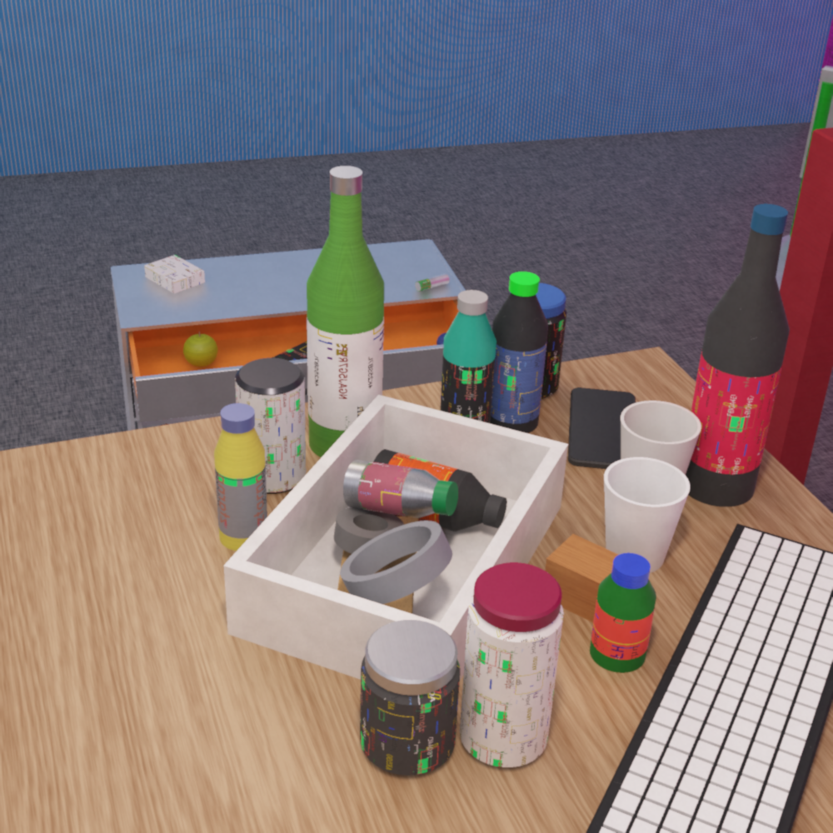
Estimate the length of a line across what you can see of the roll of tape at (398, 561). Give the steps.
Real size ≈ 9.1 cm
Endpoints: (346, 588), (446, 538)
Apparent size = √((446 - 346)² + (588 - 538)²) = 112 px
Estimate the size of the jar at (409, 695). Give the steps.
Real size ≈ 11.5 cm
Endpoints: (408, 775), (411, 620)
Apparent size = √((411 - 408)² + (775 - 620)²) = 155 px
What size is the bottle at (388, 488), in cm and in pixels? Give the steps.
Real size ≈ 10.2 cm
Endpoints: (344, 481), (456, 500)
Apparent size = √((456 - 344)² + (500 - 481)²) = 114 px
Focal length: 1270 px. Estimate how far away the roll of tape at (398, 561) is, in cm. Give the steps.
Depth = focal length · real size / apparent size = 1270 · 9.1 / 112 = 103.2 cm
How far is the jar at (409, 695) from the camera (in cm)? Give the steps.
Depth = focal length · real size / apparent size = 1270 · 11.5 / 155 = 94.2 cm
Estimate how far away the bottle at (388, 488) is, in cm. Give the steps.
Depth = focal length · real size / apparent size = 1270 · 10.2 / 114 = 113.6 cm
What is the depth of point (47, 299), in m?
3.51
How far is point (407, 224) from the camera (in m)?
4.02
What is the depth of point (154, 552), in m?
1.17
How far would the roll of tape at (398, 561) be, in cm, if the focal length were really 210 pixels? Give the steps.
Depth = focal length · real size / apparent size = 210 · 9.1 / 112 = 17.1 cm
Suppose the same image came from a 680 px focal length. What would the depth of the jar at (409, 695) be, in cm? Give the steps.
Depth = focal length · real size / apparent size = 680 · 11.5 / 155 = 50.5 cm
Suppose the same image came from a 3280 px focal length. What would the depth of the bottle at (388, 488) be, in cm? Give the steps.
Depth = focal length · real size / apparent size = 3280 · 10.2 / 114 = 293.5 cm
